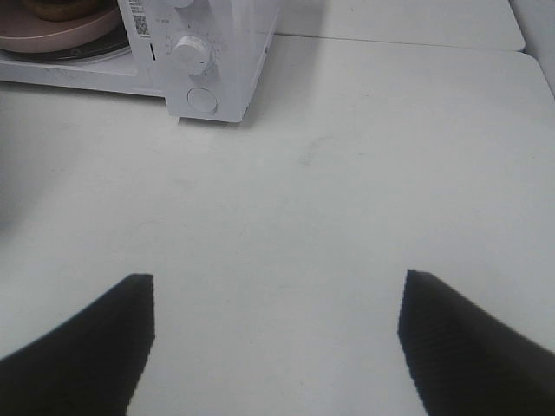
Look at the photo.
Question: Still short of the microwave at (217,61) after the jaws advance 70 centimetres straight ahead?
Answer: no

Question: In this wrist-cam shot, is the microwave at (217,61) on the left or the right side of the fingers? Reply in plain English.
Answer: The microwave at (217,61) is positioned to the gripper's left.

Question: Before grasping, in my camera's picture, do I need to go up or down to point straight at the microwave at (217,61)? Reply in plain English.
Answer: To aim directly at the microwave at (217,61), the end effector must shift, in its own camera frame, up.

